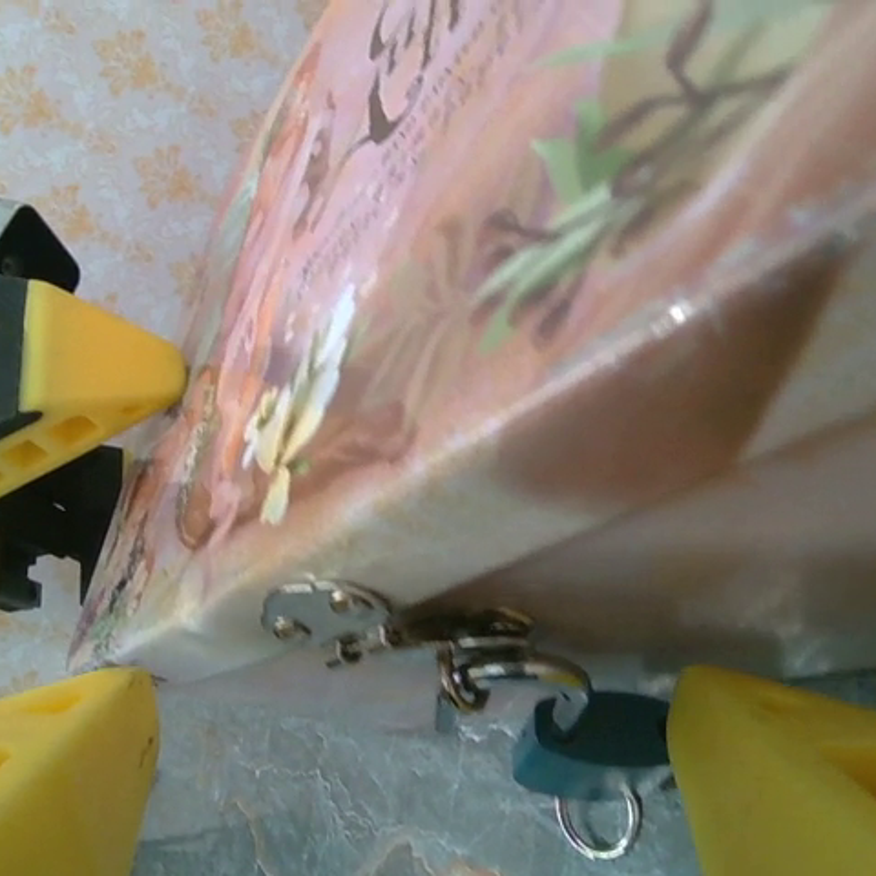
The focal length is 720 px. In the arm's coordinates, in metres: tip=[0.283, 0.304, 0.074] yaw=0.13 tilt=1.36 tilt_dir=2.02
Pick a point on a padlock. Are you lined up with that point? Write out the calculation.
Padlock: pixel (601, 730)
Where the gripper would land if it went straight down: (553, 736)
Error right in the picture ≈ 0.003 m
Error up in the picture ≈ 0.001 m
Picture right, in the arm's axes = (cos(yaw), sin(yaw)) = (cos(0.13), sin(0.13)) = (0.992, 0.130)
Picture up, in the arm's axes = (-sin(yaw), cos(yaw)) = (-0.130, 0.992)
Move = error right · picture right + error up · picture up = 0.003 · (0.992, 0.130) + 0.001 · (-0.130, 0.992) = (0.003, 0.001) m
Goal = tip + move = (0.283, 0.304) + (0.003, 0.001) = (0.286, 0.305) m
Length of the move = √(0.003² + 0.001²) = 0.003 m
Lined up (within 0.02 m)? 0.003 < 0.02, so yes
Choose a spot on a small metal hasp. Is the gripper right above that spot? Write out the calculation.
Small metal hasp: pixel (338, 612)
Where the gripper would land if it went straight down: (553, 736)
Error right in the picture ≈ 0.011 m, ignoring height (the point only appears left of the landing spot because of the viewpoint)
Error up in the picture ≈ 0.003 m
Picture right, in the arm's axes = (cos(yaw), sin(yaw)) = (cos(0.13), sin(0.13)) = (0.992, 0.130)
Picture up, in the arm's axes = (-sin(yaw), cos(yaw)) = (-0.130, 0.992)
Move = error right · picture right + error up · picture up = 0.011 · (0.992, 0.130) + 0.003 · (-0.130, 0.992) = (0.011, 0.004) m
Goal = tip + move = (0.283, 0.304) + (0.011, 0.004) = (0.294, 0.308) m
Length of the move = √(0.011² + 0.004²) = 0.012 m
Lined up (within 0.02 m)? 0.012 < 0.02, so yes
